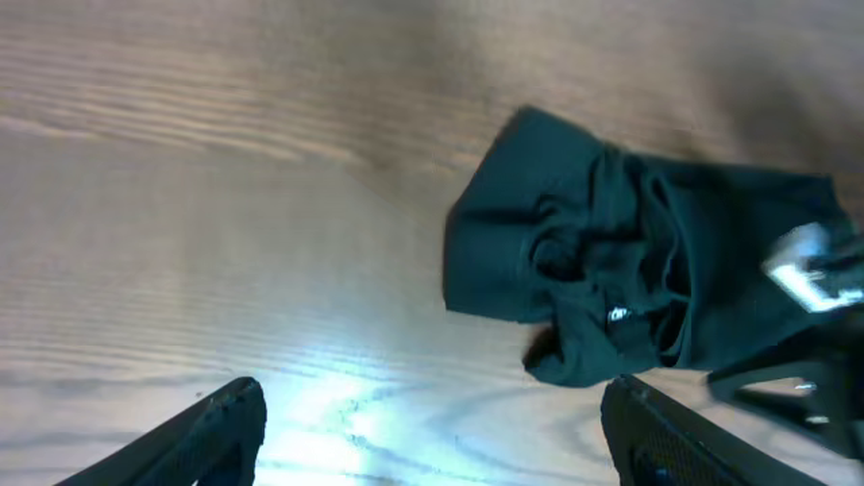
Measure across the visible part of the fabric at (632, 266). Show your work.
Real span ≈ 30.8 cm
Opposite edges: (447, 223), (795, 305)
Apparent span = √((795 - 447)² + (305 - 223)²) = 358 px
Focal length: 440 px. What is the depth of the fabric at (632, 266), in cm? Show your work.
Distance = focal length × real span / apparent span = 440 × 30.8 / 358 = 37.9 cm
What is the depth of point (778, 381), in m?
0.300
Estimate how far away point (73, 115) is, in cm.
34.8
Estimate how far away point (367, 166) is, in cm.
37.8
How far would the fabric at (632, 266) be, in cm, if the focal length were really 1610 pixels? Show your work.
Distance = focal length × real span / apparent span = 1610 × 30.8 / 358 = 138.5 cm
